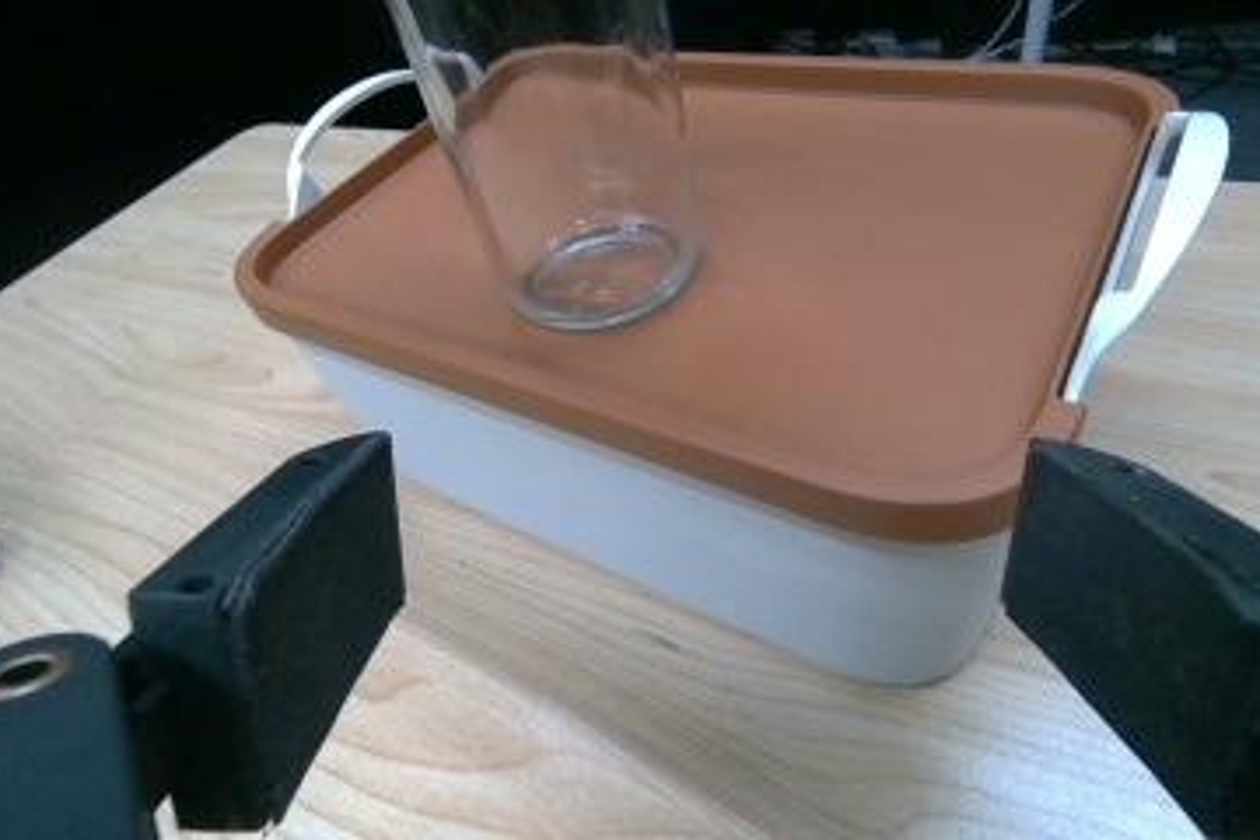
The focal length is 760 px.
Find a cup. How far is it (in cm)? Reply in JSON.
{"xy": [547, 75], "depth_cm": 15.8}
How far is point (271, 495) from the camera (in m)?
0.08
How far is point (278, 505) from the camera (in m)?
0.08
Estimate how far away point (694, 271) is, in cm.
21.4
